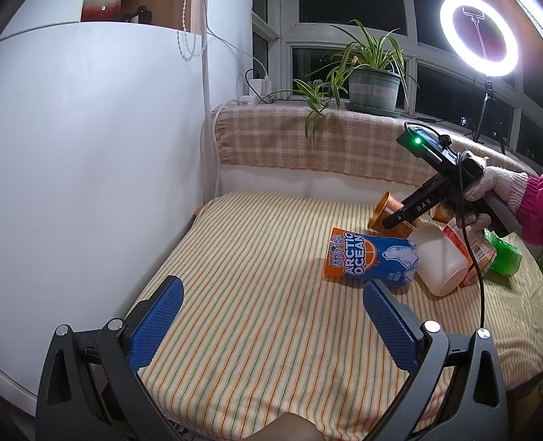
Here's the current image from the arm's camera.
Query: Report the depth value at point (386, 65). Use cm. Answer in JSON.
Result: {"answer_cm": 38}
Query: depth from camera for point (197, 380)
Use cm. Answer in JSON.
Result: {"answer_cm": 17}
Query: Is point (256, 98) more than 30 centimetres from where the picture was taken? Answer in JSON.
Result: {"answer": true}
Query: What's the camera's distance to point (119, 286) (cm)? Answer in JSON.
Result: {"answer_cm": 27}
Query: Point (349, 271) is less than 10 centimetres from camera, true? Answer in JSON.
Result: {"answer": false}
